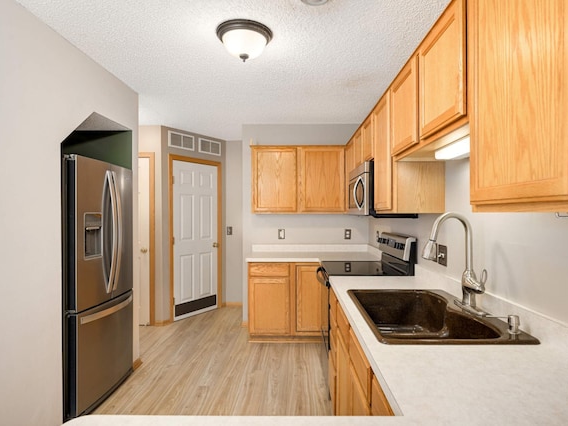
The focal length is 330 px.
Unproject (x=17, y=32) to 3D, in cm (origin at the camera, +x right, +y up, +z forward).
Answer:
(-138, 94, 178)

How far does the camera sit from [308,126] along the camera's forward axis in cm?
413

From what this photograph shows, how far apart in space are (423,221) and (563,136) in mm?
1794

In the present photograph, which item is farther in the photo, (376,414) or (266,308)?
(266,308)

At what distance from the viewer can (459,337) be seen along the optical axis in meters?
1.53

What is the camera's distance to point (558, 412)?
79 centimetres

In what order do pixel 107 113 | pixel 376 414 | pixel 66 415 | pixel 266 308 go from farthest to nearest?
pixel 266 308 > pixel 107 113 > pixel 66 415 > pixel 376 414

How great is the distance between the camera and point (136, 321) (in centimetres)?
314

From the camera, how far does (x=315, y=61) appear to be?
95.7 inches

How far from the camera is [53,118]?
208cm

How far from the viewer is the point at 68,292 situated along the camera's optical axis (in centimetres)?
221

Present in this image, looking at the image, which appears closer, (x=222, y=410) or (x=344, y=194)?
(x=222, y=410)

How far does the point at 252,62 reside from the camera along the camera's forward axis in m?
2.47

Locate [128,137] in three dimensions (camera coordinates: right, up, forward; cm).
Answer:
(-138, 67, 302)

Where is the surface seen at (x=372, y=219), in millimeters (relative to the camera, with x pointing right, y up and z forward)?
(1061, -78, 3959)

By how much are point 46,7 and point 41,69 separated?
0.33 metres

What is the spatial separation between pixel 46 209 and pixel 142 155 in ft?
7.63

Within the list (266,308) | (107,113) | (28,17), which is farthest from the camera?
(266,308)

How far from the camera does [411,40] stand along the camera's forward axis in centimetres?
213

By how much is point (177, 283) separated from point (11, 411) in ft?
8.91

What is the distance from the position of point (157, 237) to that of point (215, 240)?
3.01 ft

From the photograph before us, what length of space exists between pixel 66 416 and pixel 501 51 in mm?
2990

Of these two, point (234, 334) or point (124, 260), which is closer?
point (124, 260)
